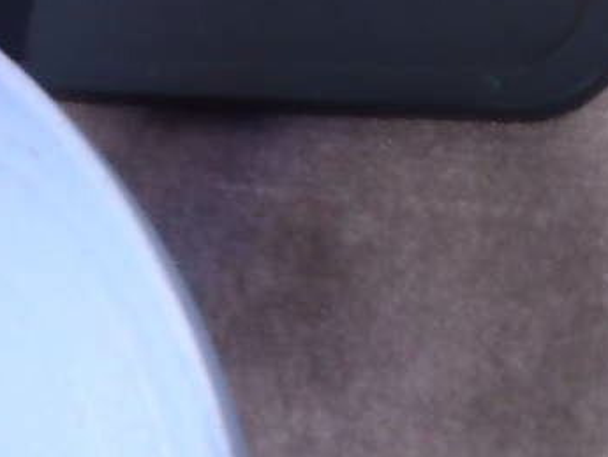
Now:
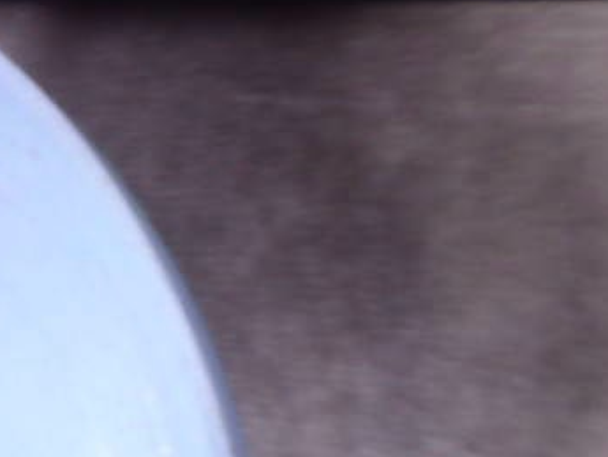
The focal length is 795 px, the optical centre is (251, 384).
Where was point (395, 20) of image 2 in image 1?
[356, 130]
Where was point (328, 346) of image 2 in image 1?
[290, 395]
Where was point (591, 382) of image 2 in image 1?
[511, 426]
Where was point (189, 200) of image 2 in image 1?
hidden
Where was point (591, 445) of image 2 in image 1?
out of view
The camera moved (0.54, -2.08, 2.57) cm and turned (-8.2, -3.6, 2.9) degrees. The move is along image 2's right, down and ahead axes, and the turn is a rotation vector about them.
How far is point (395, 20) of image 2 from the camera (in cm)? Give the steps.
Match in image 1: (356, 130)
Lens distortion: small
Corrected for the turn = (356, 130) rotated by (8.2, 3.6, -2.9) degrees = (398, -13)
Disparity in y = -13 - 20 = -33 px
Pixels from centre = -13 - 384 = -397 px
Depth = (focal length * move down - pixels from centre * move ahead) / disparity = (795 * (-2.08) - (-397) * 2.57) / (-33) = (-1653.6 - (-1020.29)) / (-33) = -633.31 / (-33) = 19.2 cm
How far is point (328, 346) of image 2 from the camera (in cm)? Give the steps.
Match in image 1: (290, 395)
Lens distortion: small
Corrected for the turn = (290, 395) rotated by (8.2, 3.6, -2.9) degrees = (339, 277)
Disparity in y = 277 - 346 = -69 px
Pixels from centre = 277 - 384 = -107 px
Depth = (focal length * move down - pixels from centre * move ahead) / disparity = (795 * (-2.08) - (-107) * 2.57) / (-69) = (-1653.6 - (-274.99)) / (-69) = -1378.61 / (-69) = 20.0 cm
